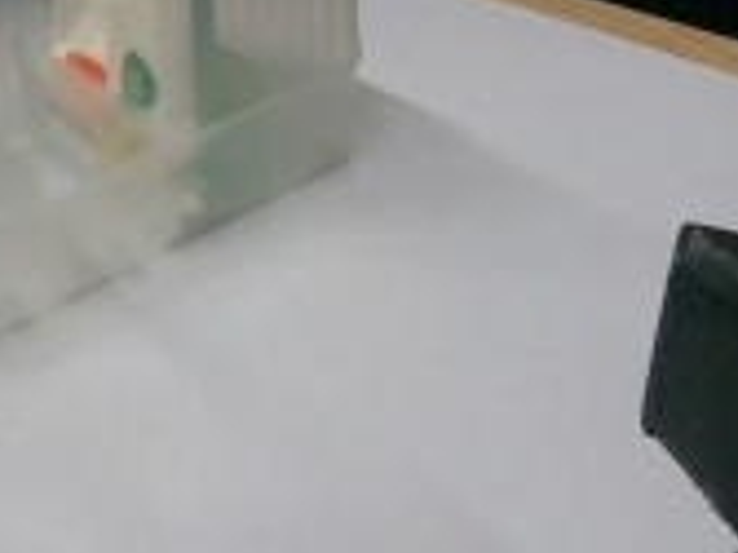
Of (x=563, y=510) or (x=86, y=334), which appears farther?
(x=86, y=334)

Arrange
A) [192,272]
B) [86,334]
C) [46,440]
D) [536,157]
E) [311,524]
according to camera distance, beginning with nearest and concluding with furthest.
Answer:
[311,524] → [46,440] → [86,334] → [192,272] → [536,157]

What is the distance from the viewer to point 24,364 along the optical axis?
339 mm

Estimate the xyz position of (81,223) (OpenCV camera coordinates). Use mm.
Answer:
(-107, -20, 347)

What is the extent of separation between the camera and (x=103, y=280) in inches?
14.72

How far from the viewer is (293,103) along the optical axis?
394 mm

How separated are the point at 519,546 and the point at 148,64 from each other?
215 millimetres

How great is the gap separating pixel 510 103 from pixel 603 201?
90mm

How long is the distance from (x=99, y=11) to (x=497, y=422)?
232 millimetres

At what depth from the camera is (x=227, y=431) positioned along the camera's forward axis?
0.32 meters

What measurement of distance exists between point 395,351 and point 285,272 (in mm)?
62

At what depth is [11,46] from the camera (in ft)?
1.44

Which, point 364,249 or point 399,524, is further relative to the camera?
point 364,249

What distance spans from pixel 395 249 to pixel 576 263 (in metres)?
0.07

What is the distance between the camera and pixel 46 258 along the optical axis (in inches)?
13.50

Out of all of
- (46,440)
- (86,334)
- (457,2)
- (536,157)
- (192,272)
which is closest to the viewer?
(46,440)

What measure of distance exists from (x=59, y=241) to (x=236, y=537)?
0.431ft

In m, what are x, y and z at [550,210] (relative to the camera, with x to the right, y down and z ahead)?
(0.072, -0.028, 0.412)

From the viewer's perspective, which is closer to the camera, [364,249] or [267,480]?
[267,480]

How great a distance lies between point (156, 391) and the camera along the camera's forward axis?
0.33 m

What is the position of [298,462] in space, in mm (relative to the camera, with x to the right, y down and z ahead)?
(-23, 58, 306)

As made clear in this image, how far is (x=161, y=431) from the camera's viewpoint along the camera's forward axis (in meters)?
0.32

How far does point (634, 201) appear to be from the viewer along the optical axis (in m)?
0.42
